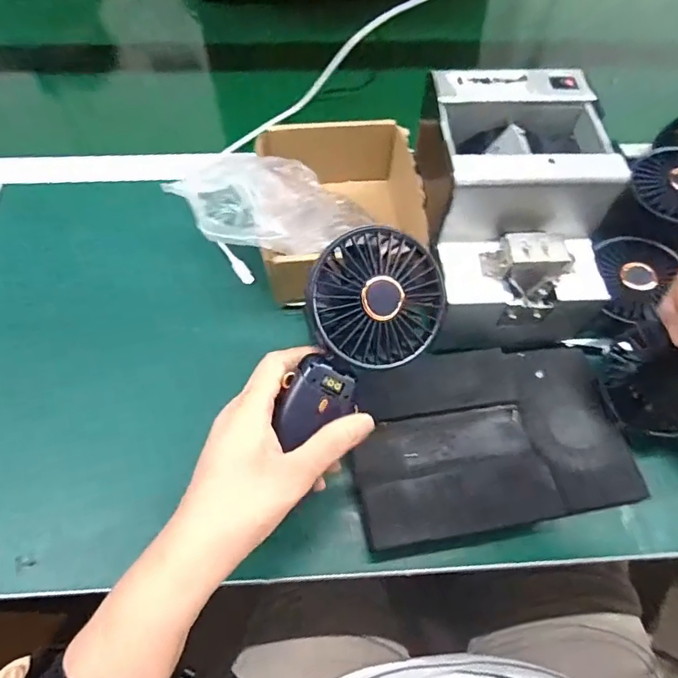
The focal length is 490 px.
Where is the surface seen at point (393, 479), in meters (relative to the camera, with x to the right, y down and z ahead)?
(0.039, 0.101, 0.354)

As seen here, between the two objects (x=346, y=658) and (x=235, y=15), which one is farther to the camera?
(x=235, y=15)

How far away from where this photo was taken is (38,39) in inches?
36.92

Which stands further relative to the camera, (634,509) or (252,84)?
(252,84)

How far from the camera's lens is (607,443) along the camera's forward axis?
378mm

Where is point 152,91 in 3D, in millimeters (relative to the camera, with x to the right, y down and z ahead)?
(-409, -544, 1076)

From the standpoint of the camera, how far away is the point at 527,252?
1.180 feet

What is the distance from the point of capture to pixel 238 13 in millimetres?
788

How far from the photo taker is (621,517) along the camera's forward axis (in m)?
0.37

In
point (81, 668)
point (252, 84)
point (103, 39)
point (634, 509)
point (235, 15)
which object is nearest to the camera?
point (81, 668)

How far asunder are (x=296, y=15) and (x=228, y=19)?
11.0 cm

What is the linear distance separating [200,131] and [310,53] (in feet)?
1.35

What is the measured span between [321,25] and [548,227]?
620mm

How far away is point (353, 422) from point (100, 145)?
3.844 feet

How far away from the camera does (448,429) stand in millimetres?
378

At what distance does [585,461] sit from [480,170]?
0.23m

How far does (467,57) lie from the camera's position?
87.5 centimetres

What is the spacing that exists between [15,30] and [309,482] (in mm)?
1085

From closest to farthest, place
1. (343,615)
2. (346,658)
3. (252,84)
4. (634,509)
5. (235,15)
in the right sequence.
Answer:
(634,509), (346,658), (343,615), (235,15), (252,84)

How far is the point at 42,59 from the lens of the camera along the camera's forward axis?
39.15 inches

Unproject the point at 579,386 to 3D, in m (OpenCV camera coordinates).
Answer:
(0.201, 0.040, 0.408)

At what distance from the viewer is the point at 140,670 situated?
24.0cm

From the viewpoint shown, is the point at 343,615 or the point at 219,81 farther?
the point at 219,81
